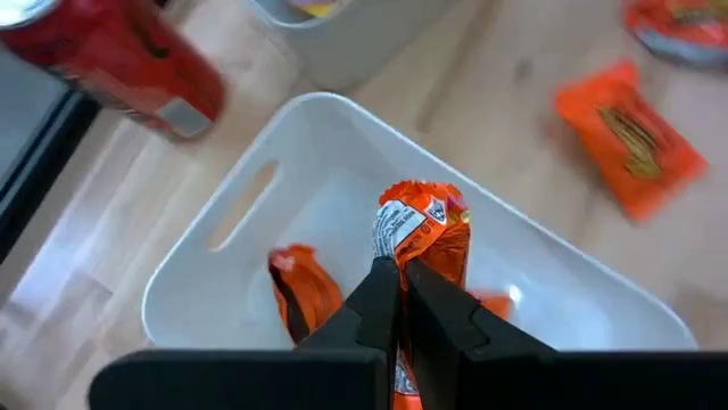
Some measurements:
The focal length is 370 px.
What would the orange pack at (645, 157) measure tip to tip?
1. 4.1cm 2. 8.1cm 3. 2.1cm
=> 2.
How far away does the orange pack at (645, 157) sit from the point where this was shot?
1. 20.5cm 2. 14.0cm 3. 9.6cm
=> 1.
